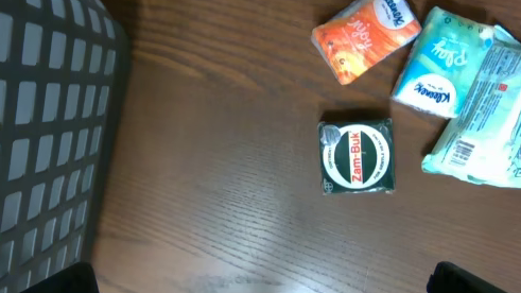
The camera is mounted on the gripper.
Tell me whether the square green ointment tin near column 357, row 143 needs to go down or up in the image to reach the orange Kleenex pack.
up
Which sideways move, left or right, lines the gripper up with the square green ointment tin near column 357, row 143?
right
which way from the orange Kleenex pack are the jaws in the image, right or left?
left
Would a 90 mm advance of the gripper push its fingertips past the spot where they're even with the square green ointment tin near column 357, row 143?
no
